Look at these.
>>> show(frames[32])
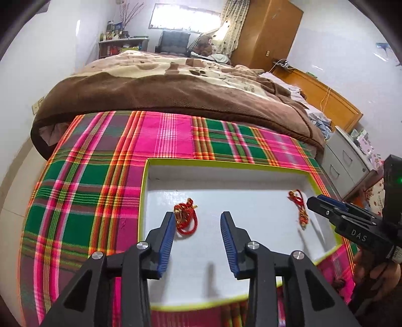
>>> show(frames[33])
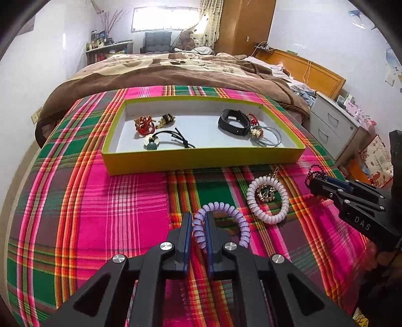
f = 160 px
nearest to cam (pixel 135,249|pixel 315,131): Pixel 135,249.
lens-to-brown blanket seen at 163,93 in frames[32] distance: 53.8 cm.
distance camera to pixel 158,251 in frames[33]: 7.1 cm.
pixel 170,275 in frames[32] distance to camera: 12.3 cm.
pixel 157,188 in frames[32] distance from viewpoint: 18.2 cm.
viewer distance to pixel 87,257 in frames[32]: 10.8 cm.
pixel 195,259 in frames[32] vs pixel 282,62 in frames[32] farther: Pixel 282,62 in frames[32].
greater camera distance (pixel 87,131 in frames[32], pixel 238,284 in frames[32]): Pixel 87,131 in frames[32].
